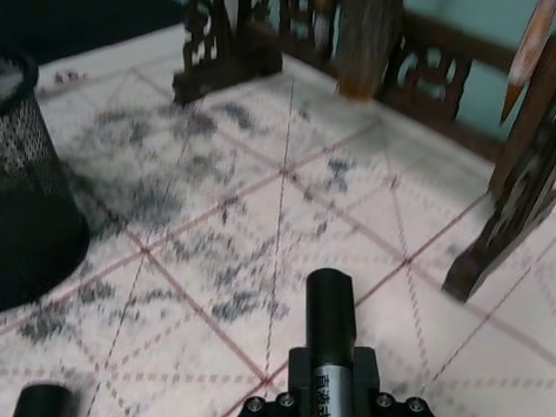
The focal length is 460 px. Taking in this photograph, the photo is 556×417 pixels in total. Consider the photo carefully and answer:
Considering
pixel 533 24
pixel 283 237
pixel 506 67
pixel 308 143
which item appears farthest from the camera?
pixel 308 143

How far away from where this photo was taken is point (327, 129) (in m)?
0.35

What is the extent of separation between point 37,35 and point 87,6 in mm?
87

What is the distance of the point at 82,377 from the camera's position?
0.20m

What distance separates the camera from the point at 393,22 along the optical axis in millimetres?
231

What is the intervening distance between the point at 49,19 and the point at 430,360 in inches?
19.91

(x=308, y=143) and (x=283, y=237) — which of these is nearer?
(x=283, y=237)

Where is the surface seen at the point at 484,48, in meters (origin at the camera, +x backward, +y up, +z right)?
(-0.213, 0.076, 0.098)

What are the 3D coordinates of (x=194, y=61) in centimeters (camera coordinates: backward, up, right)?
(-38.2, 11.9, -6.7)

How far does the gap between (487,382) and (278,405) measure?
0.11m

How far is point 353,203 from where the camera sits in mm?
286

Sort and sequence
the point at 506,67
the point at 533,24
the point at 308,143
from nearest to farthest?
the point at 533,24, the point at 506,67, the point at 308,143

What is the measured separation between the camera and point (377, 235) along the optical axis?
266 millimetres

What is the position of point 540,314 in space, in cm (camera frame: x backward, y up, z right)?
(-22.2, -5.3, 13.2)

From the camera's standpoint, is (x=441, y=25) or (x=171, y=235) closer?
(x=441, y=25)

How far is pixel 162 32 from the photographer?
482mm

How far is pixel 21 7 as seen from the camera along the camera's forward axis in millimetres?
527

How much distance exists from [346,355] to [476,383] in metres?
0.08

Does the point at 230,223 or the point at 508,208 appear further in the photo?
the point at 230,223

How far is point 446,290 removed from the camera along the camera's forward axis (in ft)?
0.77

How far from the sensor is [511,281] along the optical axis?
23.9 cm

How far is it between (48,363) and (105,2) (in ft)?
1.52

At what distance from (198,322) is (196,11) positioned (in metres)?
0.23
